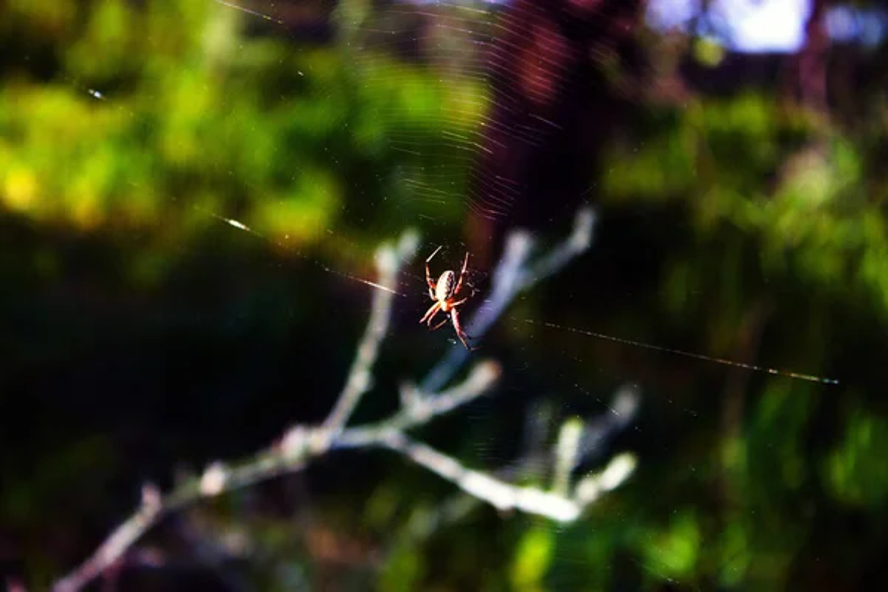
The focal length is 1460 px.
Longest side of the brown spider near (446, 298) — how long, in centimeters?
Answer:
2.7
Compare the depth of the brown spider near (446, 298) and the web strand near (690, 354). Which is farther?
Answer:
web strand
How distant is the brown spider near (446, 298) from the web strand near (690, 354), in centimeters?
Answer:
15.3
